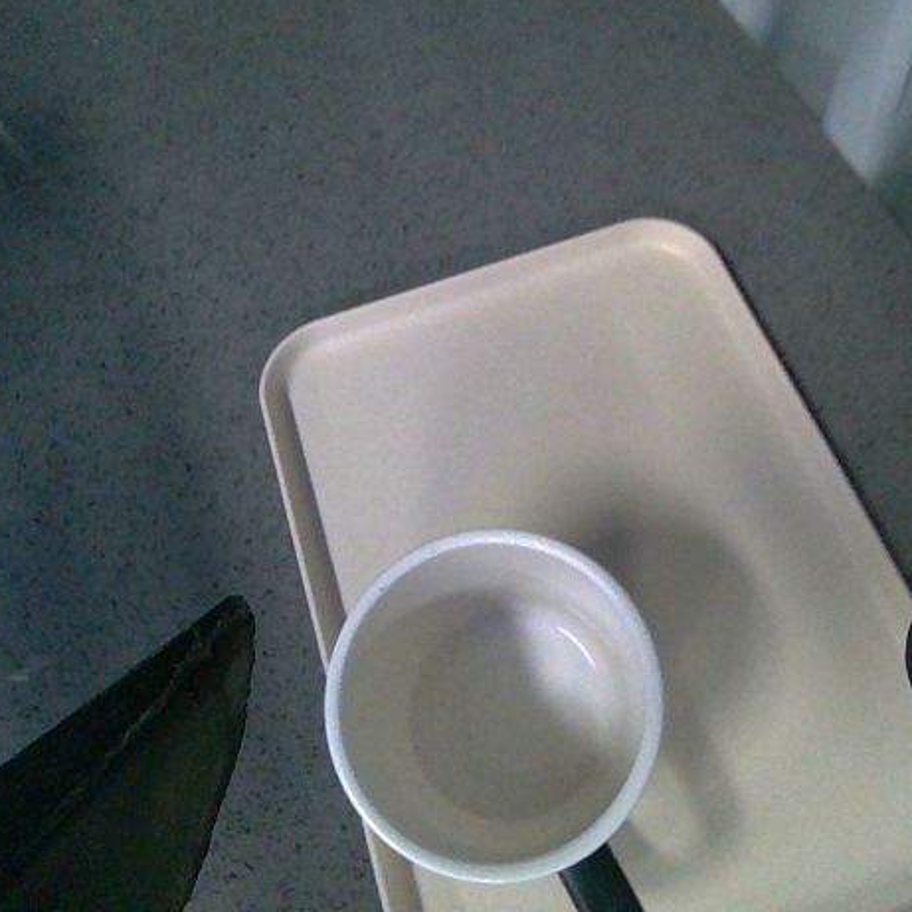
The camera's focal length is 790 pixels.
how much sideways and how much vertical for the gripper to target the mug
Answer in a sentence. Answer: In its own frame, the gripper should go toward the mug by 1.8 cm left and 16.2 cm down.
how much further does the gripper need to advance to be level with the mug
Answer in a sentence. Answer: The fingertips would come level with the mug after a forward move of 13.2 cm.
